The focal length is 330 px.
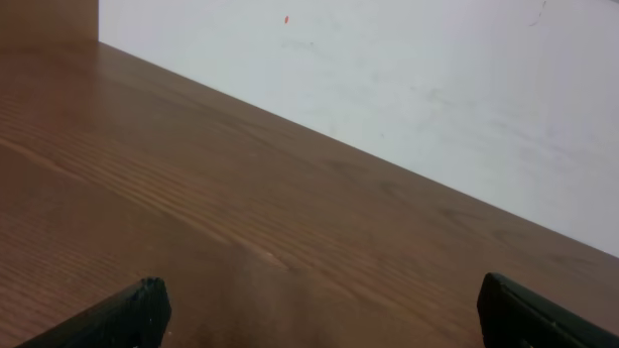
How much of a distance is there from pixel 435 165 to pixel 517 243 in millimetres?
187

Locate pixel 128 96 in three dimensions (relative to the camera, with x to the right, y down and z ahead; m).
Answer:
(-0.279, -0.120, 0.509)

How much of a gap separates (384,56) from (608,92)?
34.8 cm

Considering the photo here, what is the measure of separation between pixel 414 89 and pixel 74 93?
20.53 inches

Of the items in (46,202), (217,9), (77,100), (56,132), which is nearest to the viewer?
(46,202)

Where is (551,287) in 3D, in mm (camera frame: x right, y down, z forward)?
(347, 163, 454)

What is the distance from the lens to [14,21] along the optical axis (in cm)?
51.1

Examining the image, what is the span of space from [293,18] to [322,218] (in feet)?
1.144

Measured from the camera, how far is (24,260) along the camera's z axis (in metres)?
0.251

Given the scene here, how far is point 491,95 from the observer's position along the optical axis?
20.91 inches

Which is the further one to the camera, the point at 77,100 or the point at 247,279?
the point at 77,100

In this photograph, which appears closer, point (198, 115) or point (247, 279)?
point (247, 279)

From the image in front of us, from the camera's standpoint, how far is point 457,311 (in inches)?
13.97

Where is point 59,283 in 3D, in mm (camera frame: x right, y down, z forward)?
(-186, 82, 245)

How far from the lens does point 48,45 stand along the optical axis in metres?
0.563

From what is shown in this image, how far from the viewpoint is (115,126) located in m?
0.433

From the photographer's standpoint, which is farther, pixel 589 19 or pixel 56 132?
pixel 589 19

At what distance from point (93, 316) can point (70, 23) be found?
0.709 meters

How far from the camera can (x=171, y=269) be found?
28.5 cm

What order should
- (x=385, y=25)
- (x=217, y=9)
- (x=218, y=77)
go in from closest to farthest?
(x=385, y=25) < (x=217, y=9) < (x=218, y=77)

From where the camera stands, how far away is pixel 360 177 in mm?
540

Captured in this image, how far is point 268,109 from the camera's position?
63.4 centimetres

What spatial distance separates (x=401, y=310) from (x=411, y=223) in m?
0.166
